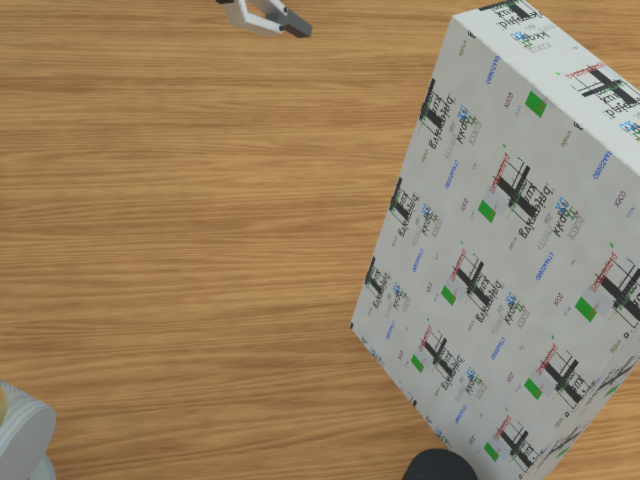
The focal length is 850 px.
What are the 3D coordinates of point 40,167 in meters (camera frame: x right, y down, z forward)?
(-0.250, -0.065, 0.760)

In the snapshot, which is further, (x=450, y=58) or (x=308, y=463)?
(x=308, y=463)

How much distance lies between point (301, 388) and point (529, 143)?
11.13 inches

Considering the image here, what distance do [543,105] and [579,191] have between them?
4.9 cm

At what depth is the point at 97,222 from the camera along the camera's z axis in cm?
72.9

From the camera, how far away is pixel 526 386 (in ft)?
1.764

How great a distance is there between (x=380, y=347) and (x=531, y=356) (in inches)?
6.61

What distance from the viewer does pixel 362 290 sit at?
0.662 meters

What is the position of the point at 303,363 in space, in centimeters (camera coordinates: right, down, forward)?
(-1.3, 9.7, 66.9)

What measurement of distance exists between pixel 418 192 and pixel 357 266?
0.640 feet

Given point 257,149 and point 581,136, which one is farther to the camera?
point 257,149

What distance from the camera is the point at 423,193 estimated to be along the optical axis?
0.557 meters

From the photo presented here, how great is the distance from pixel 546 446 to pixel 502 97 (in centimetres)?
22.8

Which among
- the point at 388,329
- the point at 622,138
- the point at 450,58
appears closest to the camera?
the point at 622,138

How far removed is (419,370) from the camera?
63.4 cm

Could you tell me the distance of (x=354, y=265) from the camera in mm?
746

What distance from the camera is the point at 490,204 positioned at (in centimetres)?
50.7

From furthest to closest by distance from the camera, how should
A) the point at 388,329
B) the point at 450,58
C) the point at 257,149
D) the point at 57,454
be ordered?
the point at 257,149 → the point at 388,329 → the point at 57,454 → the point at 450,58

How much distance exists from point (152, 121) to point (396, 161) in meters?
0.242

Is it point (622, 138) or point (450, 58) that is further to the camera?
point (450, 58)

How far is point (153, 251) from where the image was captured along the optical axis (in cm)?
71.8

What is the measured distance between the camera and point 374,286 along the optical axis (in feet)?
2.119

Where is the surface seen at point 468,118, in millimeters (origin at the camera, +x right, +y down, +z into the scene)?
(87, -71, 497)
